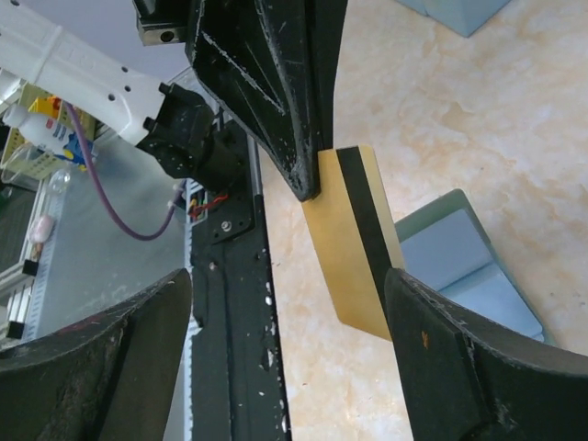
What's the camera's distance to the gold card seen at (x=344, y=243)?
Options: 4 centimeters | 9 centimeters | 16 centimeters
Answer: 16 centimeters
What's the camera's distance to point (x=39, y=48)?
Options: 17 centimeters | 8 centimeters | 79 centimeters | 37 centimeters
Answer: 37 centimeters
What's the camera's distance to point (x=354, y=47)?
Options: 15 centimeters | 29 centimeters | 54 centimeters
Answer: 54 centimeters
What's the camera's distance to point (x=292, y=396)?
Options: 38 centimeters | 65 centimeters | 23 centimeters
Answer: 38 centimeters
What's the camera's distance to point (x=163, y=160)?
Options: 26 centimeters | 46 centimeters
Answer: 46 centimeters
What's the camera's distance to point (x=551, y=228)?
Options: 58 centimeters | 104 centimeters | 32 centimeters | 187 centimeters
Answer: 32 centimeters
